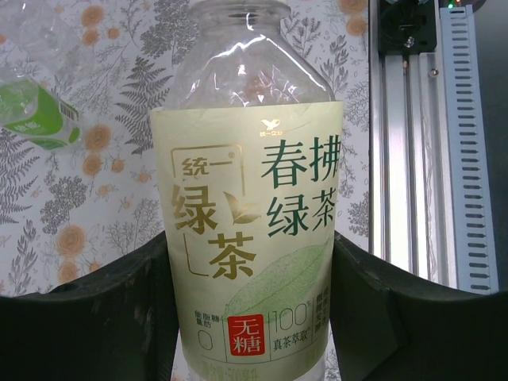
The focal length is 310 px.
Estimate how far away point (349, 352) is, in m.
0.097
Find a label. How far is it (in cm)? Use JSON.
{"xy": [248, 182], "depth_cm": 8.8}
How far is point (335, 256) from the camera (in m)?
0.111
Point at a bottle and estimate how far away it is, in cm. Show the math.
Pixel: (40, 39)
Edges: (30, 55), (60, 18)
Size in pixels = √((60 − 30)² + (55 − 18)²) = 48 px
Real size ≈ 7.3 cm
Distance from the camera = focal length × real size / size in pixels = 310 × 7.3 / 48 = 47.1 cm
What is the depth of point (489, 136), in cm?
36.8
